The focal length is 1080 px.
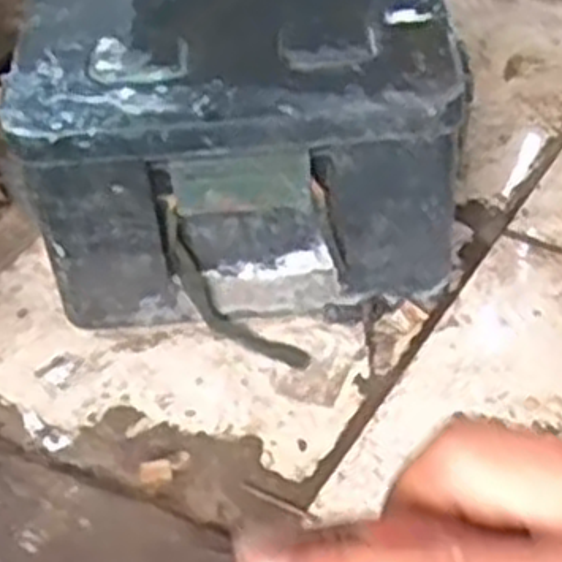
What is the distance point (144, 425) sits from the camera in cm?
89.7

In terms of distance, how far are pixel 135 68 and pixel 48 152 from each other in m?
0.098

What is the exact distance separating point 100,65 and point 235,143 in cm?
12.6

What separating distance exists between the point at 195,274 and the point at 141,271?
49 millimetres

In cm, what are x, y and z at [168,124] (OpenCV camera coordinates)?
(-8.4, -11.6, 81.9)

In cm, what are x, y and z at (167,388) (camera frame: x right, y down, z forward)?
(-9.7, 9.2, 91.9)

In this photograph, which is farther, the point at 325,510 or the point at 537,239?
the point at 537,239

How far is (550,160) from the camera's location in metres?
1.095

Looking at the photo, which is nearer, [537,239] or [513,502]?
[513,502]

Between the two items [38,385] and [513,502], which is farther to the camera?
[38,385]

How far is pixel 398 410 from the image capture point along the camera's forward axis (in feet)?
2.935

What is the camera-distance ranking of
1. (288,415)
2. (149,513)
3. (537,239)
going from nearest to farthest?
(149,513) < (288,415) < (537,239)

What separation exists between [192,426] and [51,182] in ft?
0.747

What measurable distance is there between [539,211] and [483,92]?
0.553ft

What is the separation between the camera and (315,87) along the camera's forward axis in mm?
841

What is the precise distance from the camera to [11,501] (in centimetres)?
82.5

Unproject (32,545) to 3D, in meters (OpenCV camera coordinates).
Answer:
(-0.187, 0.198, 0.798)

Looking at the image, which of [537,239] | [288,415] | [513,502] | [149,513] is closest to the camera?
[513,502]

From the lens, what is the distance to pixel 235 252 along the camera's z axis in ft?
3.093

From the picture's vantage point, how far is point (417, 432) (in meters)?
0.874

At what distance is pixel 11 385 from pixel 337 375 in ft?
0.927

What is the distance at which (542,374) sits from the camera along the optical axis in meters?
0.902

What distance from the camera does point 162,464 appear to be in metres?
0.852
